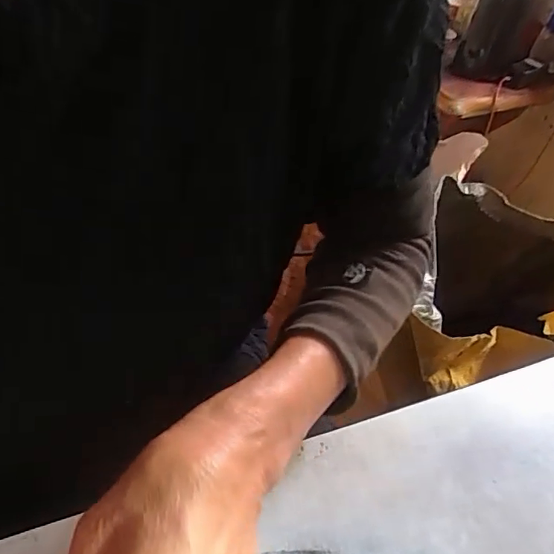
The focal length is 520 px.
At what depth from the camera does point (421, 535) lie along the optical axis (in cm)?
27.3

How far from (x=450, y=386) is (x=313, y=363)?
339 mm

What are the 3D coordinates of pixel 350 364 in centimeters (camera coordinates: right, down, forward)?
(3.8, 4.6, 26.8)

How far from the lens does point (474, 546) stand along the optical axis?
0.273m

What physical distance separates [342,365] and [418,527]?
0.102 metres

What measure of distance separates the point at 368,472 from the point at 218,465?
0.435 ft

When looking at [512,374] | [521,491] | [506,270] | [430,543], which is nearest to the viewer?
[430,543]

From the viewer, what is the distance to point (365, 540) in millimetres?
268

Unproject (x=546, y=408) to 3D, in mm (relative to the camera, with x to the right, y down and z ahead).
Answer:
(185, 91, 353)

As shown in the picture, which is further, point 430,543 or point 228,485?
point 430,543

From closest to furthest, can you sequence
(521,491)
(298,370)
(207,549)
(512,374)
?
(207,549) < (298,370) < (521,491) < (512,374)

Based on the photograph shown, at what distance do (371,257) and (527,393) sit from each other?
159 mm

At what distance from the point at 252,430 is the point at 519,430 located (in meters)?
0.213

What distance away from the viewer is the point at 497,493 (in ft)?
0.984

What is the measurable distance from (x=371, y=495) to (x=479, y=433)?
0.308 ft

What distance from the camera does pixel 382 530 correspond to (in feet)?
0.896

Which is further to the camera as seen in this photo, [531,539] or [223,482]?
[531,539]

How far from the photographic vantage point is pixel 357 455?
0.998 ft

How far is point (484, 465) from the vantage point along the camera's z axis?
31.3 centimetres

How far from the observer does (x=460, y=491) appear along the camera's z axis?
11.72 inches

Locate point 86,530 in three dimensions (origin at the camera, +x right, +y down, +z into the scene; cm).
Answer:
(-7.1, 9.4, 18.4)

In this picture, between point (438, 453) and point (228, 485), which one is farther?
point (438, 453)

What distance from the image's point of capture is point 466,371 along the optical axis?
22.42 inches
